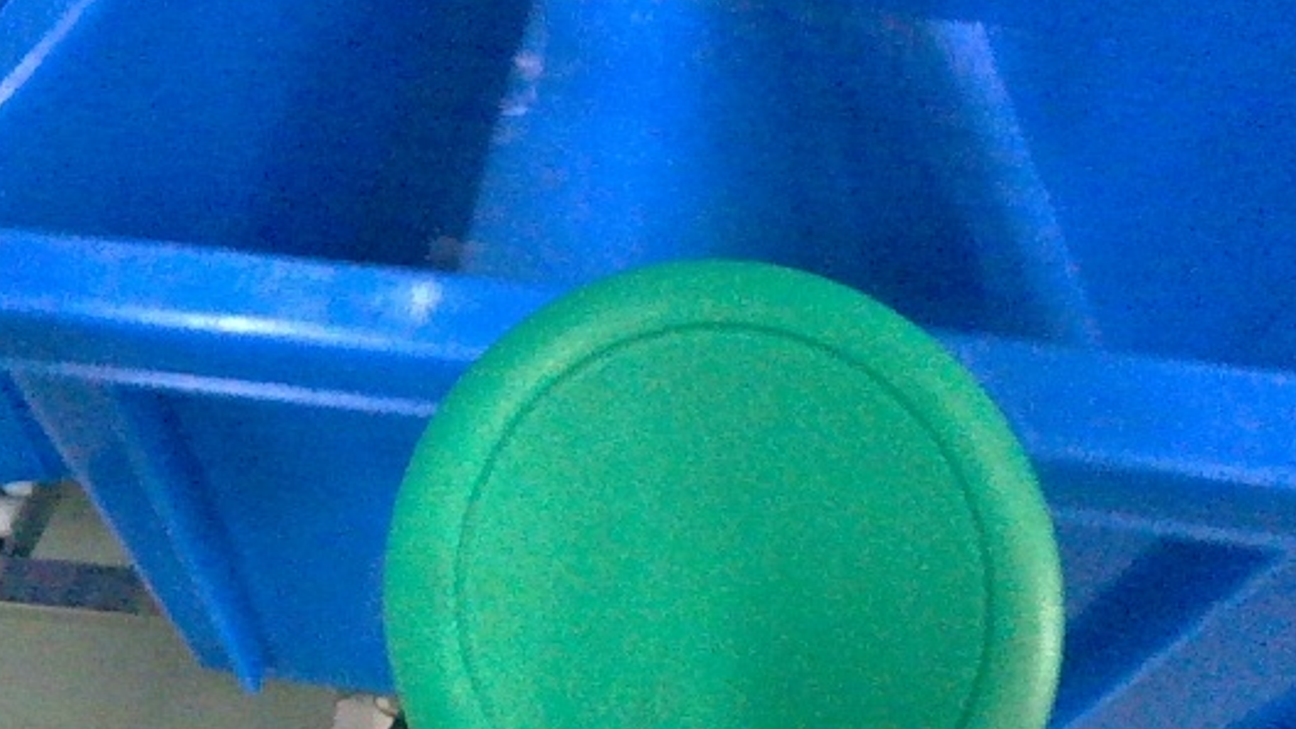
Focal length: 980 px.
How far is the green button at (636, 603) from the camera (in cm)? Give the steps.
Physical span ≈ 4.5 cm
Edges: (384, 603), (1061, 603)
Span in pixels = 1061 - 384 = 677 px
Depth = focal length × physical span / span in pixels = 980 × 4.5 / 677 = 6.5 cm
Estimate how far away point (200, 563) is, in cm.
19.9
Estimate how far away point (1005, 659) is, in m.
0.062
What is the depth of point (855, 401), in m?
0.064
